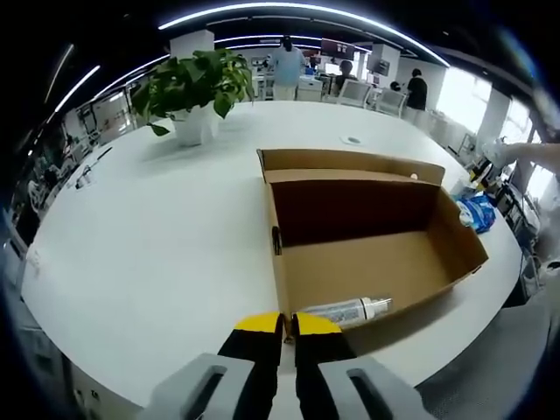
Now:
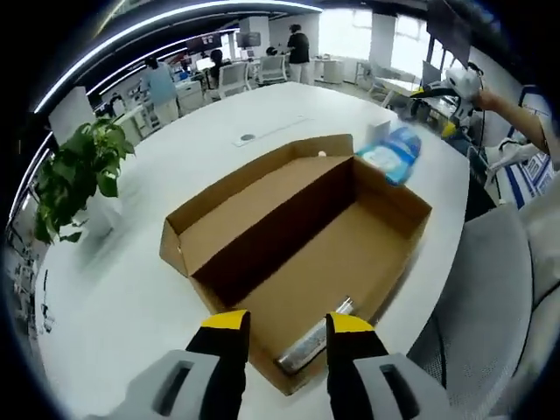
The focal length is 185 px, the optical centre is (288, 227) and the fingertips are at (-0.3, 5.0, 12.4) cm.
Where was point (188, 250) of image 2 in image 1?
[270, 176]
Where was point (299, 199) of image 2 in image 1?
[388, 188]
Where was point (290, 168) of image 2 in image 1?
[384, 174]
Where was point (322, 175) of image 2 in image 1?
[412, 182]
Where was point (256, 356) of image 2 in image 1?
[282, 291]
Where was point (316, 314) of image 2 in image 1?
[348, 295]
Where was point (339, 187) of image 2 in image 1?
[419, 206]
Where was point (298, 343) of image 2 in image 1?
[323, 306]
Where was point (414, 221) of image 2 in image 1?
[467, 267]
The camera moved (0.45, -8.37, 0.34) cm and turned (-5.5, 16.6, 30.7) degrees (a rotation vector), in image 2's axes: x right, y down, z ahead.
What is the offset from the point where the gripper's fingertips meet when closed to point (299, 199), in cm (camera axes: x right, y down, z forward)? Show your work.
Match in image 1: (388, 188)
Lens distortion: too large to triangulate
Depth ≈ 23.7 cm
Right of the camera = (x − centre x) × depth ÷ focal length = (299 − 288) × 23.7 ÷ 185 = 1.4 cm
Down from the camera = (y − centre y) × depth ÷ focal length = (199 − 227) × 23.7 ÷ 185 = -3.6 cm
From the fingertips = (right, down, depth) − fingertips = (1.4, -3.6, 23.7) − (-0.3, 5.0, 12.4) = (1.7, -8.6, 11.3) cm
Between the fingers? no
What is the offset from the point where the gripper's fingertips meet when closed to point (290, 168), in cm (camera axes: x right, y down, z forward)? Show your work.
Match in image 1: (384, 174)
Lens distortion: too large to triangulate
Depth ≈ 33.6 cm
Right of the camera ≈ 0.4 cm
Down from the camera ≈ -11.2 cm
From the fingertips = (right, down, depth) − fingertips = (0.4, -11.2, 33.6) − (-0.3, 5.0, 12.4) = (0.7, -16.2, 21.2) cm
Between the fingers? no
